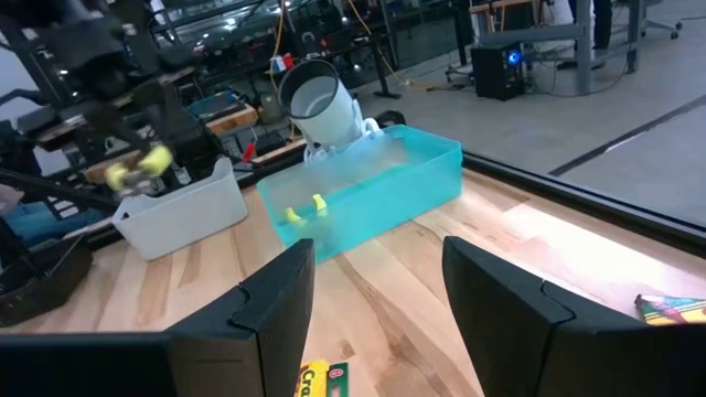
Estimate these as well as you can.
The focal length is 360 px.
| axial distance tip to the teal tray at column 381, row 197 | 30.0cm. |
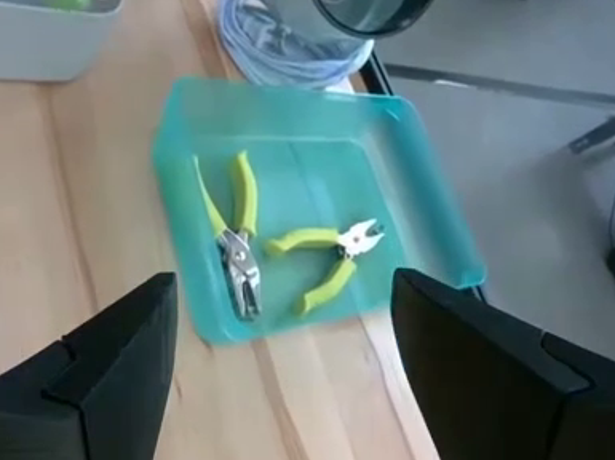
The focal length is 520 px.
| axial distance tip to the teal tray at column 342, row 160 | 40.1cm. |
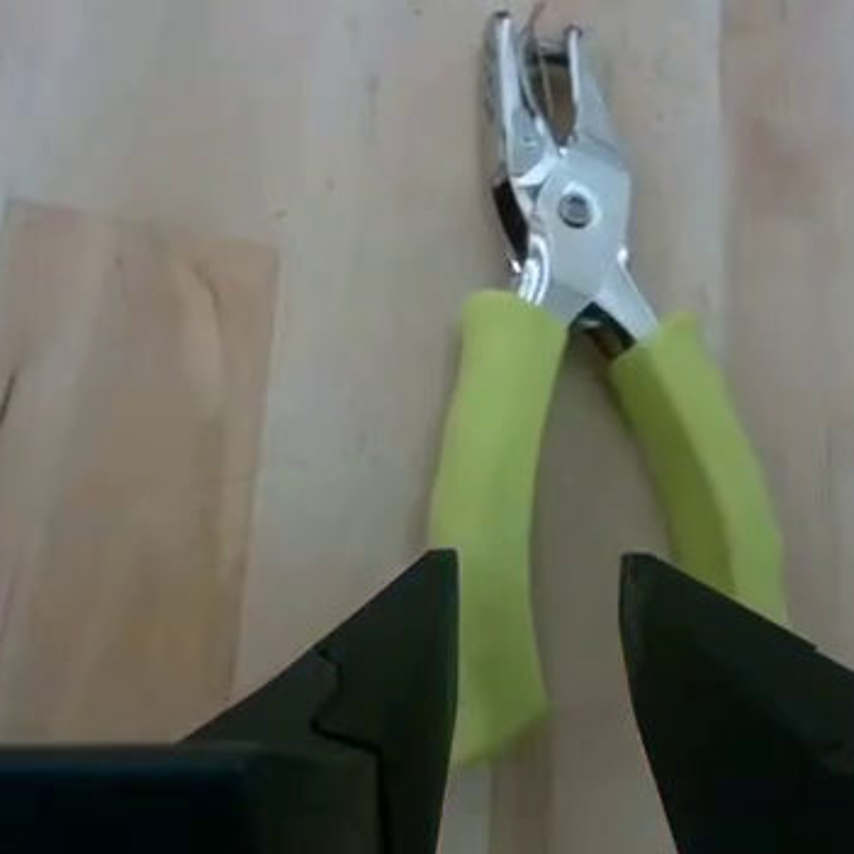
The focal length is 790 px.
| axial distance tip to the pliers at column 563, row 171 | 6.0cm. |
